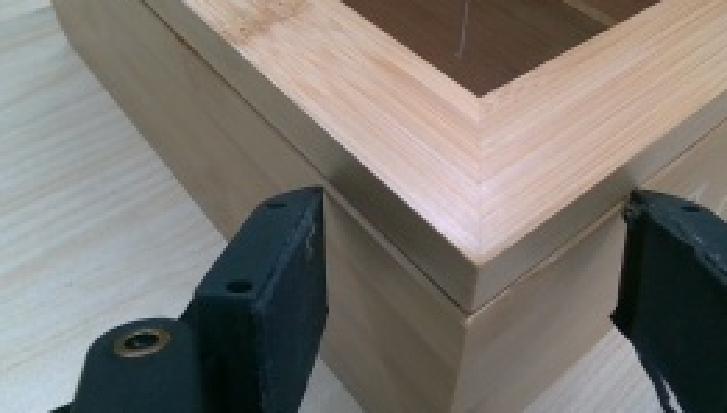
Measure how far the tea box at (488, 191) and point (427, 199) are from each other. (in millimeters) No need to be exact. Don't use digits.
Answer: Eight millimetres
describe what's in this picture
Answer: Two black gripper fingers are on either side of the corner of a light wooden box with a window in its lid, sitting on a pale wood-grain surface.
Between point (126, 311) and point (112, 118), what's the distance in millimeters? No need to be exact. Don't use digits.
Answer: Eighty-seven millimetres
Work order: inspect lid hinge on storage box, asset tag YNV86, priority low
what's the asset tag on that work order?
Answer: YNV86
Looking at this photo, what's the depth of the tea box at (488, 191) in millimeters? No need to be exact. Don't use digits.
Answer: Seventy-nine millimetres
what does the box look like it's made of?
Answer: It looks like light wood, possibly bamboo.
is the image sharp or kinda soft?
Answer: a bit soft and low-res
